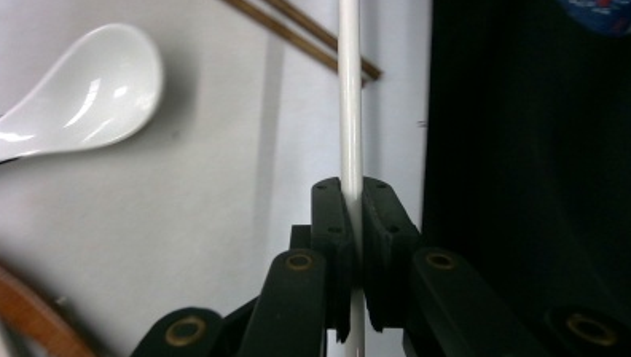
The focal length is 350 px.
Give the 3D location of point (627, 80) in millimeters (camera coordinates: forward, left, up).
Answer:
(175, -160, 50)

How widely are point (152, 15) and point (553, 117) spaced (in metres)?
0.20

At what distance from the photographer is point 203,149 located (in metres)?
0.15

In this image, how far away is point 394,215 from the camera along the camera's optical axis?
0.276 feet

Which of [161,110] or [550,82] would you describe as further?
[550,82]

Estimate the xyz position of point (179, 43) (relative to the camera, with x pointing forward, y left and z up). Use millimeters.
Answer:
(152, 60, 59)

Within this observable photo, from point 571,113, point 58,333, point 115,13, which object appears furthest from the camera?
point 571,113

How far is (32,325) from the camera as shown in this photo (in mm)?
132

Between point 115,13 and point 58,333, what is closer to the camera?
point 58,333

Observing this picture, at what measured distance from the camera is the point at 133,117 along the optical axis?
133 millimetres

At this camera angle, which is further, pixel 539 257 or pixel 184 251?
pixel 539 257

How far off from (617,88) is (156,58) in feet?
0.72

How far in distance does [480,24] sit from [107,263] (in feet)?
0.75

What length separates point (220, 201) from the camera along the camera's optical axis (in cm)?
14.8

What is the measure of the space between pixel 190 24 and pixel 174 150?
0.184 ft

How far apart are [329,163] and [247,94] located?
46 mm

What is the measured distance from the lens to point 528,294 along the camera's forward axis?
0.539 feet

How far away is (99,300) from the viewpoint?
0.469 ft

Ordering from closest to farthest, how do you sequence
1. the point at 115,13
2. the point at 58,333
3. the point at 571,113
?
the point at 58,333 → the point at 115,13 → the point at 571,113

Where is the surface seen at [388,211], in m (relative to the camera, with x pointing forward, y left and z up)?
(0.087, -0.018, -0.008)

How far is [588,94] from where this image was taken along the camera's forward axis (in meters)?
0.18

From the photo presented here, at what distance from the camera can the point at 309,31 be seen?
0.15m

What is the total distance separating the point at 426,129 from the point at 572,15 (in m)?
0.12
